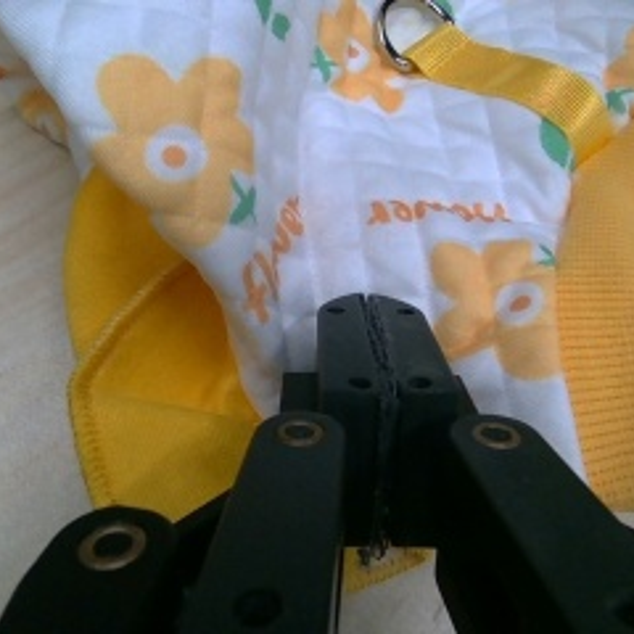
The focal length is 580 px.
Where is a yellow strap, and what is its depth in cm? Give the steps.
Pixel: (482, 70)
Opposite edges: (427, 35), (610, 136)
Size in pixels = √((610 - 427)² + (136 - 35)²) = 209 px
Real size ≈ 4.8 cm
Distance from the camera = focal length · real size / size in pixels = 580 · 4.8 / 209 = 13.3 cm
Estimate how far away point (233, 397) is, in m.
0.099
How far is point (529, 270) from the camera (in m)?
0.101
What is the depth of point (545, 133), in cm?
12.1
